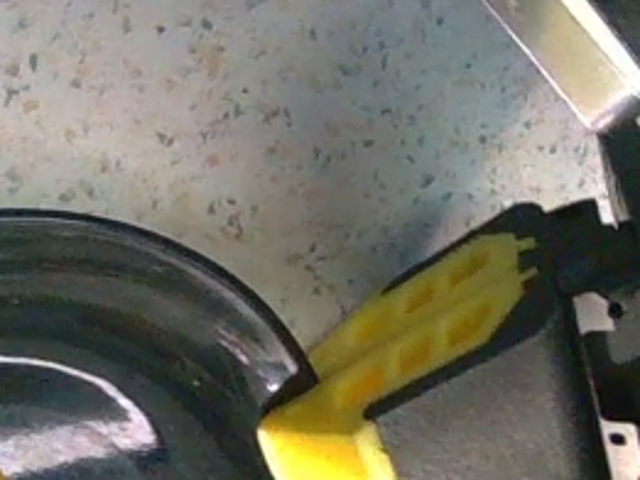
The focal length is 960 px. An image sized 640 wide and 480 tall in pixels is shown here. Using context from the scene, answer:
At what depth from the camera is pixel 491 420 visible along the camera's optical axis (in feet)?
0.517

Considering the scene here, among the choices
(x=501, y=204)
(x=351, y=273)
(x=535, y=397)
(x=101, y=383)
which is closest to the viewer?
(x=535, y=397)

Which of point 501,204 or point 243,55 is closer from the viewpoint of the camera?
point 243,55

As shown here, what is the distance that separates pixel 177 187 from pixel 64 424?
4.9 centimetres

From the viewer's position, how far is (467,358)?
15.9 centimetres

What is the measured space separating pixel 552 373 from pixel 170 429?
77 millimetres

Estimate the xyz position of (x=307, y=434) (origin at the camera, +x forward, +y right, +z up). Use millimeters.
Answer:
(175, -2, -35)

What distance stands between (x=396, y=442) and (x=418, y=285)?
40mm

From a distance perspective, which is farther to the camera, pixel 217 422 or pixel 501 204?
pixel 501 204

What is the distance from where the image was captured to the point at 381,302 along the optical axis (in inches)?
7.84

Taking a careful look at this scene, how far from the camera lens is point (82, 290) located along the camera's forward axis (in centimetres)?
16.7

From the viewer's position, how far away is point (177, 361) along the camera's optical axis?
0.604ft

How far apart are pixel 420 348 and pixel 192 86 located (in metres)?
0.066

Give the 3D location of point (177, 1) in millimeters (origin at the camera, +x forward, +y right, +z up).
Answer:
(179, -27, 46)

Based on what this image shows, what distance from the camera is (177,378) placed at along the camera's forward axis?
0.609 feet

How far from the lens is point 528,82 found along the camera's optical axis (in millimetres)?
242

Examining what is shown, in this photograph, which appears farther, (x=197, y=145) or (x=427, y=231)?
(x=427, y=231)

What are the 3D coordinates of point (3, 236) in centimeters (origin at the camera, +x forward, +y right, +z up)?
(15.5, -5.2, 0.1)

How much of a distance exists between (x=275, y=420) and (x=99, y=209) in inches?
2.08

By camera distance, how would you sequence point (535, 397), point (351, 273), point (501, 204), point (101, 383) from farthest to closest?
point (501, 204)
point (351, 273)
point (101, 383)
point (535, 397)

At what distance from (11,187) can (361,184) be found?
0.262 feet

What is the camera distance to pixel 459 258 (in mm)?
192

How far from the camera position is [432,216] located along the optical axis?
0.230m
